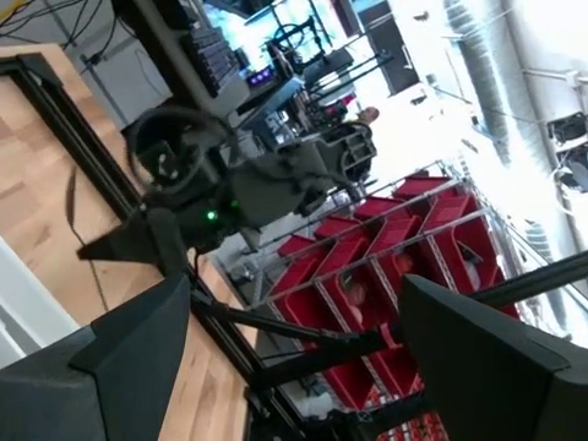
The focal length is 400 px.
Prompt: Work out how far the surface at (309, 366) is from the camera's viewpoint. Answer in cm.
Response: Approx. 84.8 cm.

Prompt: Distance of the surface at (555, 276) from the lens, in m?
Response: Approx. 0.769 m.

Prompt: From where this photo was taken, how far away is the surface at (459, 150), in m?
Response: Approx. 4.806 m.

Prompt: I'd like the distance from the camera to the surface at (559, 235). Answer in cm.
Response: Approx. 444.2 cm.

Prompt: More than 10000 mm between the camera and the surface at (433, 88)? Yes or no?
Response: No.

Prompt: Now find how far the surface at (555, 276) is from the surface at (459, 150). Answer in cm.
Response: Approx. 438.6 cm.

